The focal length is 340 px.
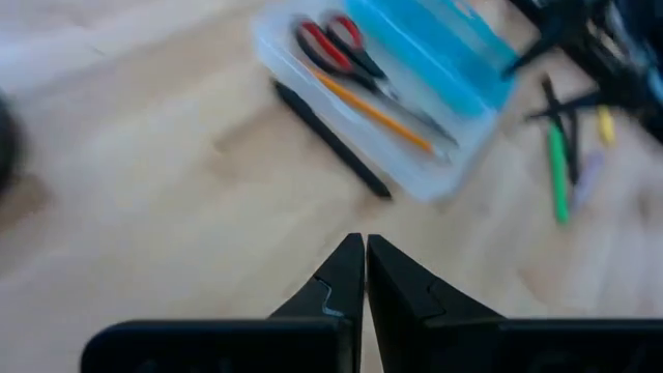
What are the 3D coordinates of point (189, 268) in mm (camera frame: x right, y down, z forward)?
(-91, 49, 210)

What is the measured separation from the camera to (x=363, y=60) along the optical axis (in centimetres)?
33.3

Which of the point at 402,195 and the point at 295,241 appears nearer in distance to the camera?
the point at 295,241

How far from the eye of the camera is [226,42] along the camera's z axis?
0.999ft

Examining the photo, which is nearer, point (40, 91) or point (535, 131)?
point (40, 91)

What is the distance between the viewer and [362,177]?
0.29 meters

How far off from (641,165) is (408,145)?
1.425 feet

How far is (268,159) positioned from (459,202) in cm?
18.7

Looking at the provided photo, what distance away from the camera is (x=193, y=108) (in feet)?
0.86

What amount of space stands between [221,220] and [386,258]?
172 millimetres

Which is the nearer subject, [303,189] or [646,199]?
[303,189]

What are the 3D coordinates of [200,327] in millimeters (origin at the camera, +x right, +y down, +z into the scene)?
(-14, 15, 35)

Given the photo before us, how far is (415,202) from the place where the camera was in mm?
304

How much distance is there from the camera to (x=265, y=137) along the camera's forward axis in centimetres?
27.5

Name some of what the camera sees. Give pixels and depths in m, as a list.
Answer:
- dark pen (332, 140): 0.293 m

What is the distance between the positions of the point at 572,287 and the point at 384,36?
32.2 centimetres

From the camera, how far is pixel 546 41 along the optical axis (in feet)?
0.90

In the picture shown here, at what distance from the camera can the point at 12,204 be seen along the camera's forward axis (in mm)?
191
